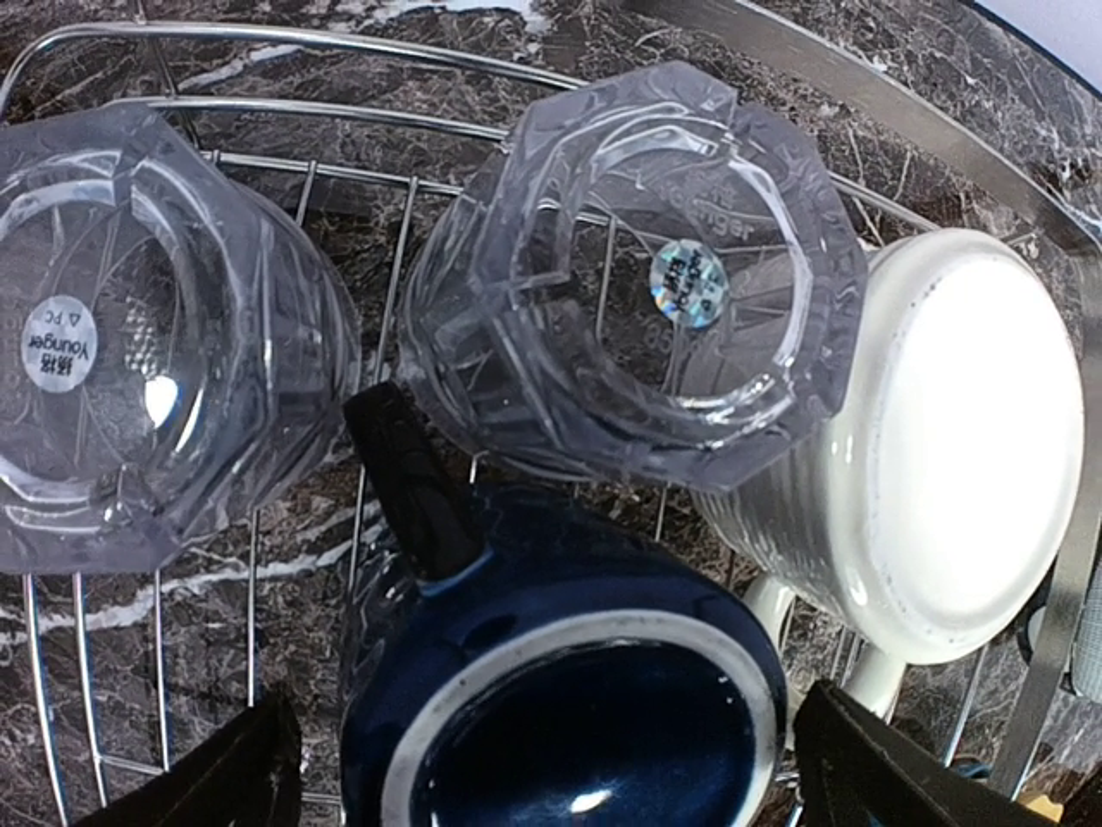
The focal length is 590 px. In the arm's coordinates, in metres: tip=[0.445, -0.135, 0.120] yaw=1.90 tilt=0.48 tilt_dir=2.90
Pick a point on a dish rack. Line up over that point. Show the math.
Dish rack: pixel (748, 26)
Where the gripper would land: (550, 729)
Offset right in the image ~ 0.037 m
Offset up in the image ~ 0.126 m
Image right, in the arm's axes = (cos(yaw), sin(yaw)) = (cos(1.90), sin(1.90)) = (-0.323, 0.946)
Image up, in the arm's axes = (-sin(yaw), cos(yaw)) = (-0.946, -0.323)
Move = offset right * image right + offset up * image up = 0.037 * (-0.323, 0.946) + 0.126 * (-0.946, -0.323) = (-0.131, -0.006) m
Goal = tip + move = (0.445, -0.135) + (-0.131, -0.006) = (0.314, -0.141) m
Distance to move = sqrt((-0.131)**2 + (-0.006)**2) = 0.131 m
Already lined up (within 0.02 m)? 0.131 >= 0.02, so no
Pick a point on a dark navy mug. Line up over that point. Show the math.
Dark navy mug: pixel (544, 672)
Where the gripper would land: (550, 729)
Offset right in the image ~ -0.004 m
Offset up in the image ~ 0.017 m
Image right, in the arm's axes = (cos(yaw), sin(yaw)) = (cos(1.90), sin(1.90)) = (-0.323, 0.946)
Image up, in the arm's axes = (-sin(yaw), cos(yaw)) = (-0.946, -0.323)
Move = offset right * image right + offset up * image up = -0.004 * (-0.323, 0.946) + 0.017 * (-0.946, -0.323) = (-0.015, -0.009) m
Goal = tip + move = (0.445, -0.135) + (-0.015, -0.009) = (0.430, -0.144) m
Distance to move = sqrt((-0.015)**2 + (-0.009)**2) = 0.017 m
Already lined up (within 0.02 m)? 0.017 < 0.02, so yes
